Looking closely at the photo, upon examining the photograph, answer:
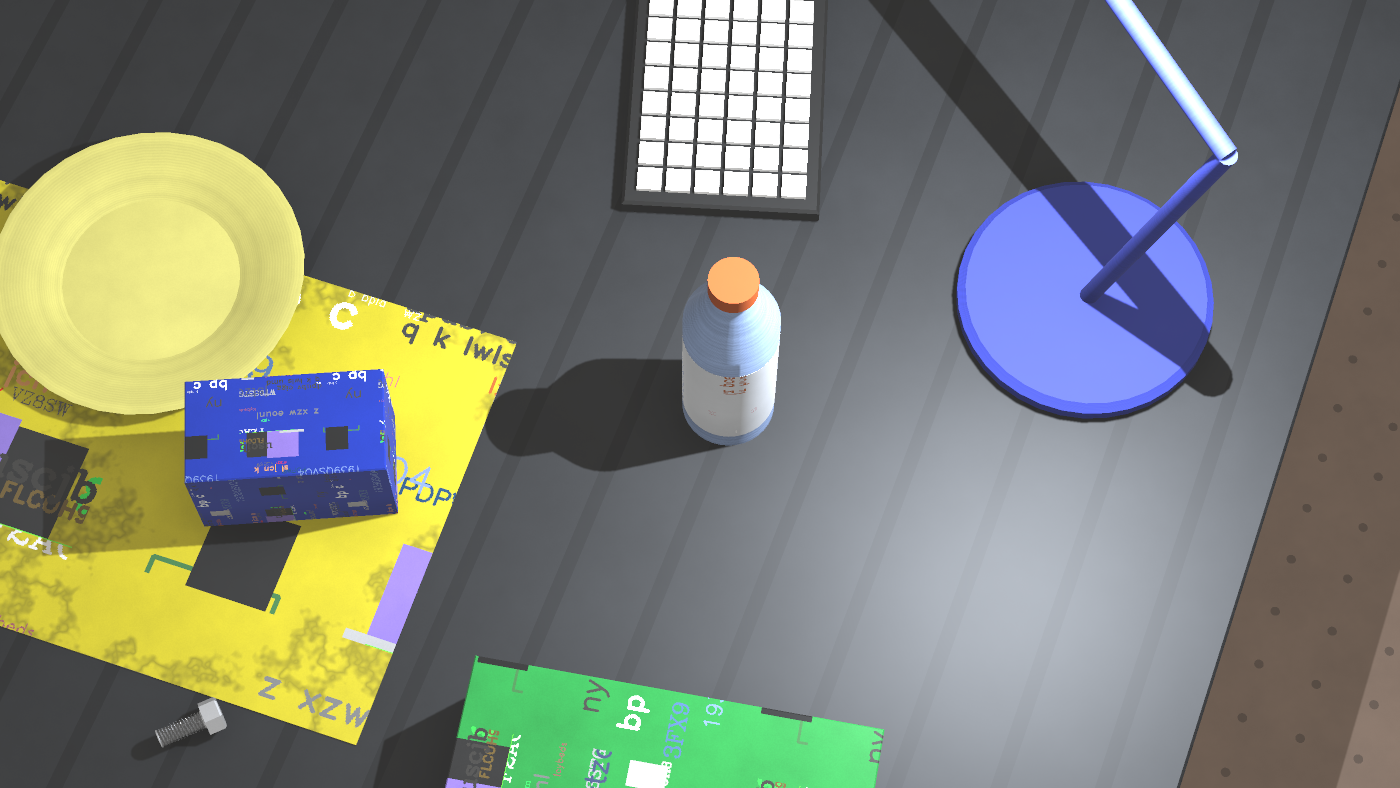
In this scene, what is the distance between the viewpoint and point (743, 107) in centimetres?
180.0

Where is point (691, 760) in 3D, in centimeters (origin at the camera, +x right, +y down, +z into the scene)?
(-0.5, 21.3, 157.2)

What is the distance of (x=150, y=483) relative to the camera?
1.71 m

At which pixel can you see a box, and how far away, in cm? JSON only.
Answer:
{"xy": [290, 447], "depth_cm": 163.7}

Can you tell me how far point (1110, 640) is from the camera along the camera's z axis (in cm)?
167.4

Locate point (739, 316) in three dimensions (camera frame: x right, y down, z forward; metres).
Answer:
(0.023, -0.045, 1.581)

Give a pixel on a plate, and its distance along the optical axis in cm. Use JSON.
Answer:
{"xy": [147, 271], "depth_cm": 176.2}

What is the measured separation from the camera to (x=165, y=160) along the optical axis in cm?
178.5

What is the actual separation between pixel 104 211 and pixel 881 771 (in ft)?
2.05

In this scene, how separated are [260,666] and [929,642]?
412 mm

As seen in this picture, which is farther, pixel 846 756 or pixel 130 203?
pixel 130 203

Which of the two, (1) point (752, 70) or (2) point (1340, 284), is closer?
(1) point (752, 70)

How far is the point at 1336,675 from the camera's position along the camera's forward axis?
7.966ft

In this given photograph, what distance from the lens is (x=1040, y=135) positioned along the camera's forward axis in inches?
71.35

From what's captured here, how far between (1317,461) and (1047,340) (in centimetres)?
85.6

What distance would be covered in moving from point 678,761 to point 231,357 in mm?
404

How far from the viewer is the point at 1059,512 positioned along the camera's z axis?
5.599ft

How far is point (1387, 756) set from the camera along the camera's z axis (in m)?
2.40

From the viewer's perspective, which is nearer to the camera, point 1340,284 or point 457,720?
point 457,720
